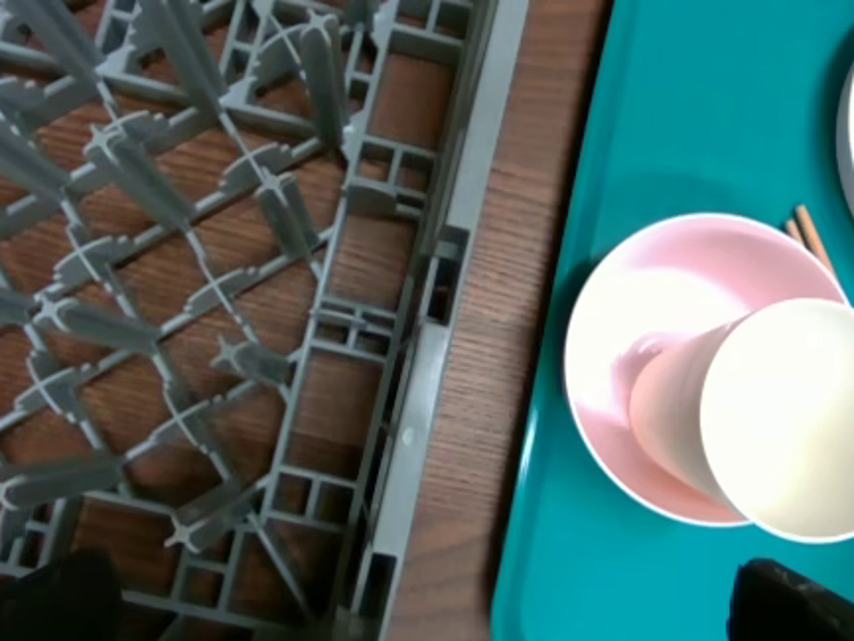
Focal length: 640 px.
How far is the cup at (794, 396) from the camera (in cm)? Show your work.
Physical size ≈ 7.3 cm
Opposite edges: (730, 506), (847, 307)
Apparent size = √((847 - 730)² + (506 - 307)²) = 231 px
Depth = focal length × physical size / apparent size = 640 × 7.3 / 231 = 20.2 cm
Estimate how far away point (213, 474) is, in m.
0.269
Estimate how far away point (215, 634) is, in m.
0.259
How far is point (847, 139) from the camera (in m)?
0.292
